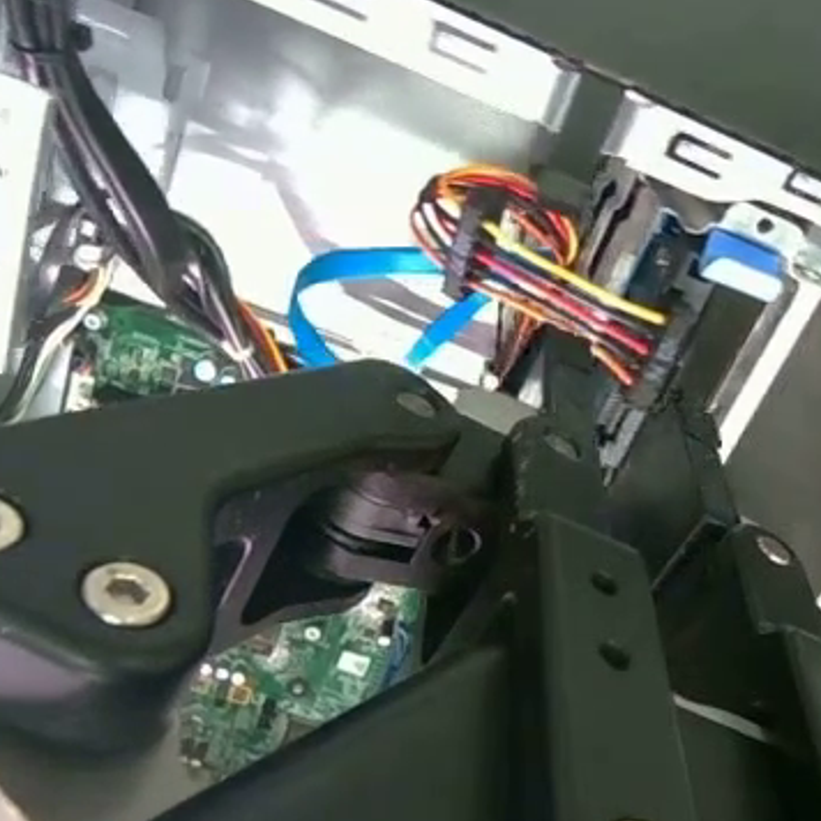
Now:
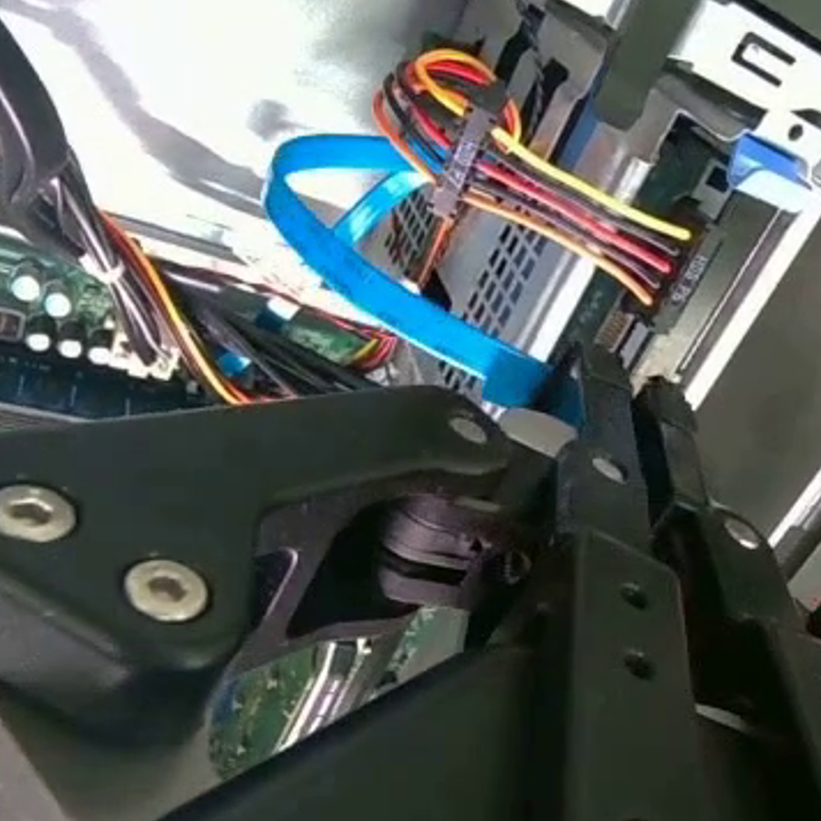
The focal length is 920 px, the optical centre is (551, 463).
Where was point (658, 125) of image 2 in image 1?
[646, 222]
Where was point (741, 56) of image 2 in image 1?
[674, 152]
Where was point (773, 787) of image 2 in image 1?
on the gripper
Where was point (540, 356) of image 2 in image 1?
hidden
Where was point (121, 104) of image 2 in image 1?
[301, 228]
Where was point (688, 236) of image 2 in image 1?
[662, 320]
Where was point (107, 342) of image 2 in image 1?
hidden
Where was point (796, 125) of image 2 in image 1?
[764, 219]
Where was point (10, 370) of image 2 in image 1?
hidden
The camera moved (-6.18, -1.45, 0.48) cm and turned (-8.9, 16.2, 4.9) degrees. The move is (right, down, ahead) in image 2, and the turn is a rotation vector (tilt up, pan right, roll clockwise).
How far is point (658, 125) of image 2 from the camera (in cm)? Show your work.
In image 1: (646, 222)
Lens distortion: small
Corrected for the turn = (646, 222) rotated by (8.9, -16.2, -4.9) degrees = (352, 60)
Parallax in x = 352 − 658 = -306 px
Pixels from centre = 352 − 551 = -199 px
Depth = (focal length × move right − pixels from centre × move ahead) / parallax = (920 × (-6.18) − (-199) × 0.48) / (-306) = (-5685.6 − (-95.52)) / (-306) = -5590.08 / (-306) = 18.3 cm
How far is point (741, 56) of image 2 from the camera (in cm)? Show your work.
In image 1: (674, 152)
Lens distortion: small
Corrected for the turn = (674, 152) rotated by (8.9, -16.2, -4.9) degrees = (376, -20)
Parallax in x = 376 − 741 = -365 px
Pixels from centre = 376 − 551 = -175 px
Depth = (focal length × move right − pixels from centre × move ahead) / parallax = (920 × (-6.18) − (-175) × 0.48) / (-365) = (-5685.6 − (-84)) / (-365) = -5601.6 / (-365) = 15.3 cm
